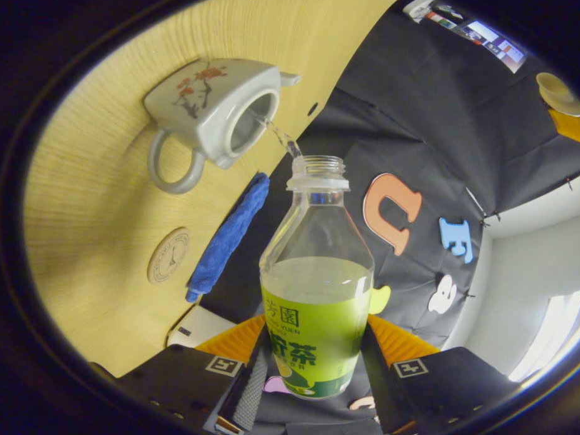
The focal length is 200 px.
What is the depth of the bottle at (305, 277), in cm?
10.7
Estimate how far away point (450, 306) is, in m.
0.944
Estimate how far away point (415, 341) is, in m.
0.087
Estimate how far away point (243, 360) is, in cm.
7.3
